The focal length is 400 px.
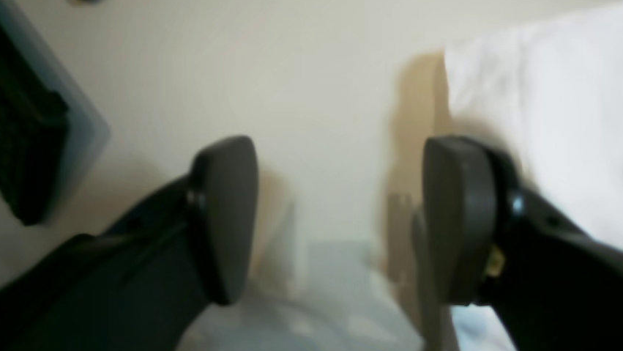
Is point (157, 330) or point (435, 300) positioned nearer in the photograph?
point (157, 330)

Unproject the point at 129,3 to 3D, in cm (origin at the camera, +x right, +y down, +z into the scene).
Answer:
(-14.2, -13.5, 32.8)

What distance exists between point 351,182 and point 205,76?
13.7cm

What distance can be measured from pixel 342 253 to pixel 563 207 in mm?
120

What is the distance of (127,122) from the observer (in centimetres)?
33.9

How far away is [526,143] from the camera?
17.8 cm

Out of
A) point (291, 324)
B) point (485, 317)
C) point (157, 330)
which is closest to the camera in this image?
point (157, 330)

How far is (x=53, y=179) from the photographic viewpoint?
1.209 feet

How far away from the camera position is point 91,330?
0.064 metres

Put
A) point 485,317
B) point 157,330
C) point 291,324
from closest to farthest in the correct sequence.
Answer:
point 157,330 → point 485,317 → point 291,324

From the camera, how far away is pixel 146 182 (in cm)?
33.4

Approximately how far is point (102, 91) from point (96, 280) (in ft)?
1.081

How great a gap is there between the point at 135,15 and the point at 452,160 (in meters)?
0.314

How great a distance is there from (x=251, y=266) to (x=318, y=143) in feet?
0.330

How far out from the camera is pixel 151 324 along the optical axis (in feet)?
0.255

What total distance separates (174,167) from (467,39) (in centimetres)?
23.0

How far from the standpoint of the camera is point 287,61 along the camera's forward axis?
9.95 inches

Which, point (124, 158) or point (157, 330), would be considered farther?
point (124, 158)

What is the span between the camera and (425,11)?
20.2cm

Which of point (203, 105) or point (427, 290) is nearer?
point (427, 290)

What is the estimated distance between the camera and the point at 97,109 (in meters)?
0.356

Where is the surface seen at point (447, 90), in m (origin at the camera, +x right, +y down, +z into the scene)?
(0.069, -0.043, 0.197)

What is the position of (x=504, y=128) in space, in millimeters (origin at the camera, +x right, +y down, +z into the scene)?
(92, -22, 182)
